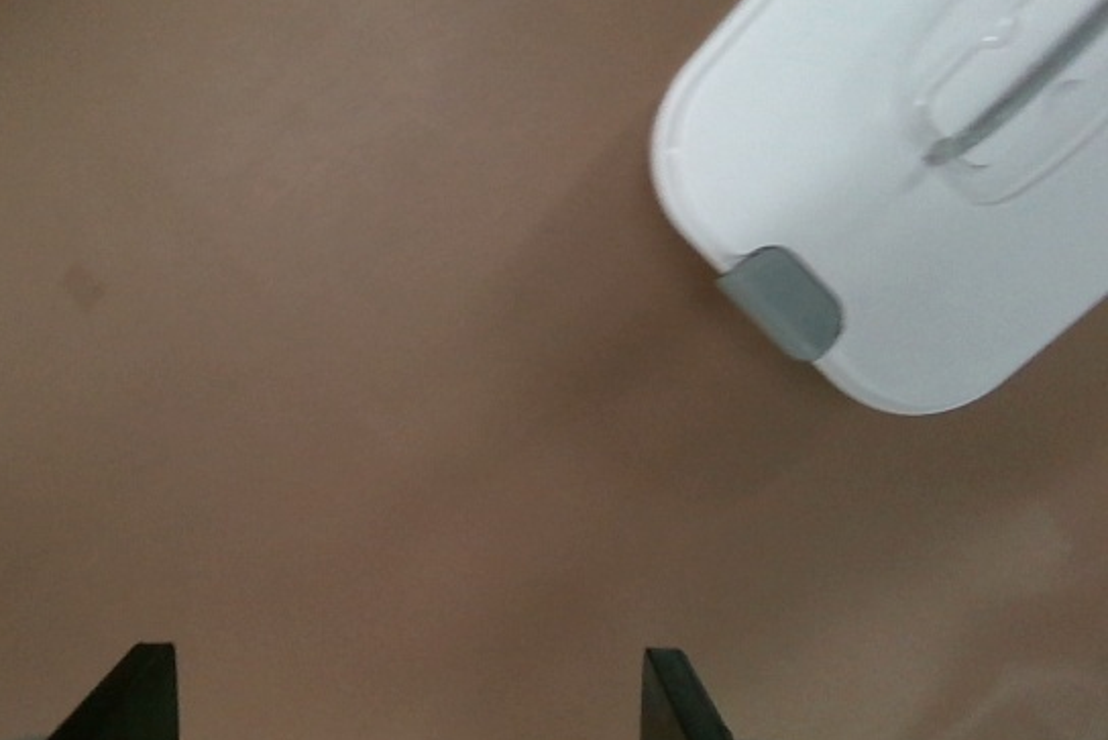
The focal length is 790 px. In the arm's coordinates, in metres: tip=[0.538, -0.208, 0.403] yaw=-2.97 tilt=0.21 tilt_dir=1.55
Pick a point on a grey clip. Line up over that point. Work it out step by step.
Grey clip: at (770, 286)
Going straight down, the gripper lands at: (470, 291)
Gap right in the image ~ 0.155 m
Gap up in the image ~ 0.030 m
Image right, in the arm's axes = (cos(yaw), sin(yaw)) = (cos(-2.97), sin(-2.97)) = (-0.985, -0.171)
Image up, in the arm's axes = (-sin(yaw), cos(yaw)) = (0.171, -0.985)
Move = gap right * image right + gap up * image up = 0.155 * (-0.985, -0.171) + 0.030 * (0.171, -0.985) = (-0.148, -0.056) m
Goal = tip + move = (0.538, -0.208) + (-0.148, -0.056) = (0.390, -0.264) m
Distance to move = sqrt((-0.148)**2 + (-0.056)**2) = 0.158 m
Lined up to begin with (within 0.02 m)? 0.158 >= 0.02, so no
